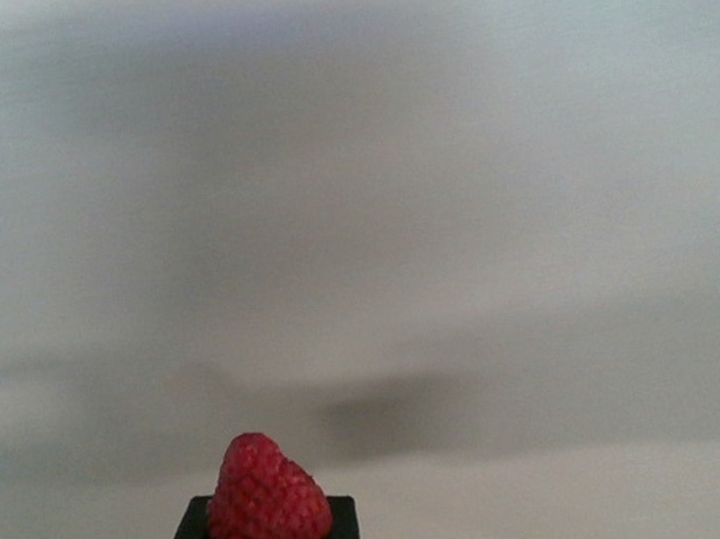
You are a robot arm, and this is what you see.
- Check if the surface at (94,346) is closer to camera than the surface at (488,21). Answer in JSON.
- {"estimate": false}
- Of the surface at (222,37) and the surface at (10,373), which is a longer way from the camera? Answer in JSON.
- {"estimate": "surface at (10,373)"}
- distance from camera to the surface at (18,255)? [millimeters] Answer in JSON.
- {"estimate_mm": 171}
